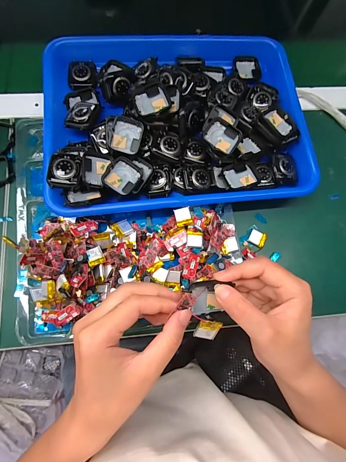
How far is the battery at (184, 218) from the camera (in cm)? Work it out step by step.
Edge pixels: (181, 208), (185, 226)
Real size ~ 2.2 cm
Size in the image = sqrt((185 - 181)**2 + (226 - 208)**2) = 18 px
Focal length ~ 250 px
Depth = focal length * real size / size in the image = 250 * 2.2 / 18 = 30.6 cm
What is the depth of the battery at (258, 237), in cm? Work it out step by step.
Edge pixels: (249, 235), (265, 242)
Real size ~ 2.2 cm
Size in the image = sqrt((265 - 249)**2 + (242 - 235)**2) = 17 px
Depth = focal length * real size / size in the image = 250 * 2.2 / 17 = 32.4 cm
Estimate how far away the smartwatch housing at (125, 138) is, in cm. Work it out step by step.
Edge pixels: (125, 116), (125, 154)
Real size ~ 4.4 cm
Size in the image = 154 - 116 = 38 px
Depth = focal length * real size / size in the image = 250 * 4.4 / 38 = 28.9 cm
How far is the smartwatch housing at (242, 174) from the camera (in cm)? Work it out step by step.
Edge pixels: (225, 180), (254, 172)
Real size ~ 3.8 cm
Size in the image = sqrt((254 - 225)**2 + (180 - 172)**2) = 30 px
Depth = focal length * real size / size in the image = 250 * 3.8 / 30 = 31.7 cm
